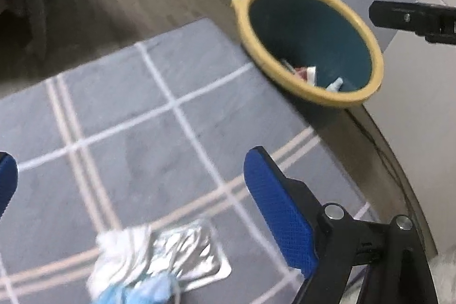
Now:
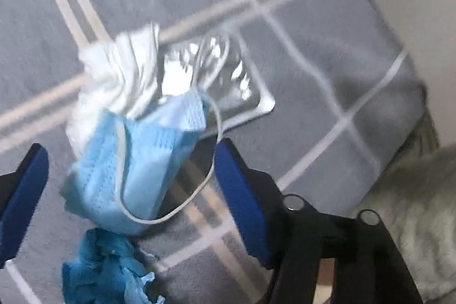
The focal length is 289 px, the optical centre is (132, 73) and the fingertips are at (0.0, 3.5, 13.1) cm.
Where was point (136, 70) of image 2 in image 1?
[133, 253]
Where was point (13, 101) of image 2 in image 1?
[50, 259]
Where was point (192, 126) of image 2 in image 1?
[161, 298]
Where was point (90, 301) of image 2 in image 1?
out of view
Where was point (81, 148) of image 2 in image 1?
[95, 297]
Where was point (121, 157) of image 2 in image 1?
out of view
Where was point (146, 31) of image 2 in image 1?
[143, 228]
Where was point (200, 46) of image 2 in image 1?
[180, 236]
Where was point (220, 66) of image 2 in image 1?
[191, 249]
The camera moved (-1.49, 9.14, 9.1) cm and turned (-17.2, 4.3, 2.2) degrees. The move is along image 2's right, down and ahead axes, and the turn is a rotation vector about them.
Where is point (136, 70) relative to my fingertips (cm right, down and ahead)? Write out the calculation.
Match in image 1: (133, 253)
Lens distortion: too large to triangulate
Estimated depth: about 17.3 cm
Right of the camera = (x - centre x) * depth / focal length = (136 - 132) * 17.3 / 289 = 0.2 cm
Down from the camera = (y - centre y) * depth / focal length = (70 - 73) * 17.3 / 289 = -0.2 cm
Offset = (right, down, depth) - fingertips = (0.2, -0.2, 17.3) - (0.0, 3.5, 13.1) = (0.2, -3.7, 4.2) cm
If I closed now, would that point be between the fingertips? no
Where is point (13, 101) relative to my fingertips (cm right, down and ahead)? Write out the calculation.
Match in image 1: (50, 259)
Lens distortion: too large to triangulate
Estimated depth: about 18.1 cm
Right of the camera: about -7.9 cm
Down from the camera: about 1.9 cm
Offset = (right, down, depth) - fingertips = (-7.9, 1.9, 18.1) - (0.0, 3.5, 13.1) = (-7.9, -1.6, 5.0) cm
If I closed now, would that point be between the fingertips? no
